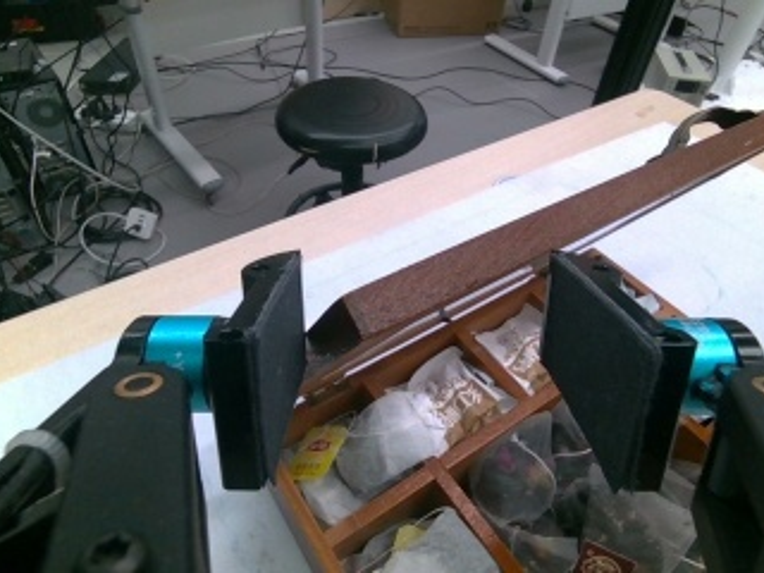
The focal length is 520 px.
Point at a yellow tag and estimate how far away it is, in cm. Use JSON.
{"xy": [325, 438], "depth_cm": 25.9}
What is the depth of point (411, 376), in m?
0.293
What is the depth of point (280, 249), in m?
0.439
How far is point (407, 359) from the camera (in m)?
0.287
